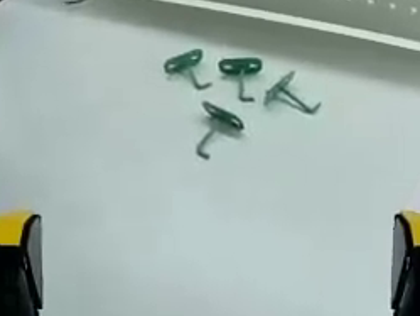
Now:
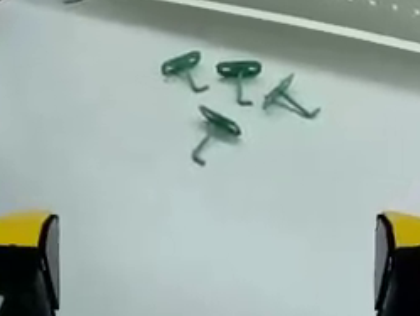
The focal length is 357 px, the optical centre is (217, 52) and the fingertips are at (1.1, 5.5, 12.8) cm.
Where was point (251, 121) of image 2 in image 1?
[253, 117]
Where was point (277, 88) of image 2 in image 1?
[278, 84]
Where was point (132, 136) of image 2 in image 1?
[135, 132]
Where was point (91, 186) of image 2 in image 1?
[93, 183]
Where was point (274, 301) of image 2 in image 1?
[280, 293]
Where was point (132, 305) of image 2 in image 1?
[136, 298]
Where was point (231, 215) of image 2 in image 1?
[236, 208]
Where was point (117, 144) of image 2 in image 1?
[120, 141]
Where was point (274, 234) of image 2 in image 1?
[278, 226]
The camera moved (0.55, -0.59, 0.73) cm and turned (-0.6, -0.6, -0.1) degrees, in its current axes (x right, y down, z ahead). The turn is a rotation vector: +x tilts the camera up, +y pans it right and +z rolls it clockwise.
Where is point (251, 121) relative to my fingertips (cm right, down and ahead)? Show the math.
In image 1: (253, 117)
Lens distortion: small
Without the rotation = (253, 117) rotated by (0.6, 0.6, 0.1) degrees = (257, 113)
Disparity in y = 113 − 121 = -8 px, too small to triangulate
Depth by eye ≈ 30.9 cm
Right of the camera = (x − centre x) × depth / focal length = (251 − 217) × 30.9 / 357 = 2.9 cm
Down from the camera = (y − centre y) × depth / focal length = (121 − 52) × 30.9 / 357 = 6.0 cm
From the fingertips = (right, down, depth) − fingertips = (2.9, 6.0, 30.9) − (1.1, 5.5, 12.8) = (1.8, 0.5, 18.1) cm
Is that point where the fingertips would close? no
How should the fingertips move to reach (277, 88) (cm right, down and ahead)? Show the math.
In image 1: (278, 84)
Lens distortion: small
Without the rotation = (278, 84) rotated by (0.6, 0.6, 0.1) degrees = (282, 80)
Disparity in y = 80 − 88 = -8 px, too small to triangulate
Depth by eye ≈ 31.7 cm
Right of the camera = (x − centre x) × depth / focal length = (277 − 217) × 31.7 / 357 = 5.3 cm
Down from the camera = (y − centre y) × depth / focal length = (88 − 52) × 31.7 / 357 = 3.2 cm
From the fingertips = (right, down, depth) − fingertips = (5.3, 3.2, 31.7) − (1.1, 5.5, 12.8) = (4.2, -2.3, 18.9) cm
Is that point where the fingertips would close? no
